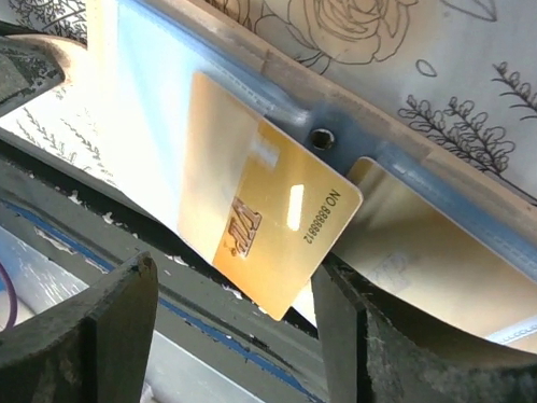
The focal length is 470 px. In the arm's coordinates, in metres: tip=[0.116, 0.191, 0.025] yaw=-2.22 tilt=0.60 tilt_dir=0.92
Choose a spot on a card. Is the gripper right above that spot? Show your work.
Card: at (268, 206)
Going straight down, the gripper lands at: (248, 240)
Error right in the picture ~ 0.006 m
Error up in the picture ~ 0.021 m
Picture right, in the arm's axes = (cos(yaw), sin(yaw)) = (cos(-2.22), sin(-2.22)) = (-0.605, -0.797)
Picture up, in the arm's axes = (-sin(yaw), cos(yaw)) = (0.797, -0.605)
Move = error right * picture right + error up * picture up = 0.006 * (-0.605, -0.797) + 0.021 * (0.797, -0.605) = (0.013, -0.017) m
New position = tip + move = (0.116, 0.191) + (0.013, -0.017) = (0.129, 0.174) m
Length of the move = sqrt(0.013**2 + (-0.017)**2) = 0.021 m
Lined up (within 0.02 m)? 0.021 >= 0.02, so no
